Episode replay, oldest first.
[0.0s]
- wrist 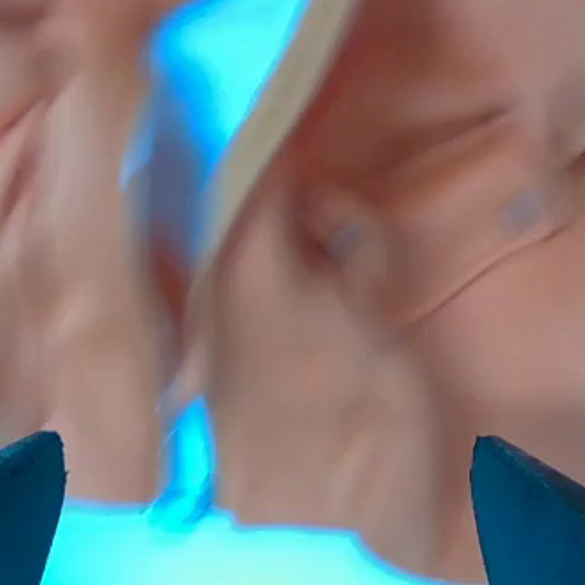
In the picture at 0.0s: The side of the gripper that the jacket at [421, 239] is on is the right.
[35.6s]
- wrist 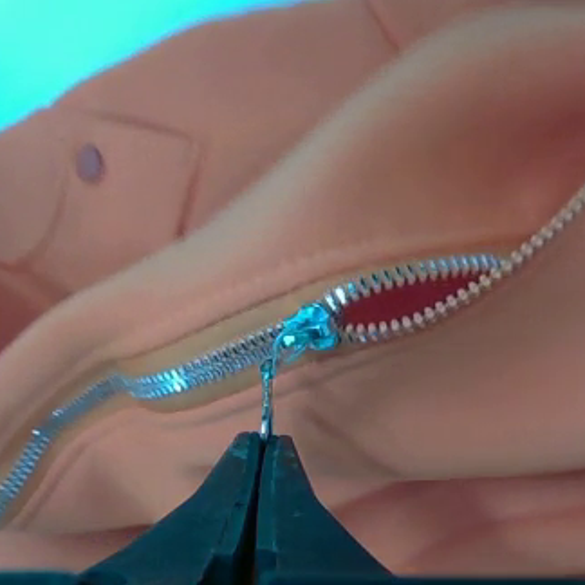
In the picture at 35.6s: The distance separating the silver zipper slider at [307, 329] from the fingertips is 3.6 cm.
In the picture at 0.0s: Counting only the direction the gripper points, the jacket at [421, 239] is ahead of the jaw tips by 15.1 cm.
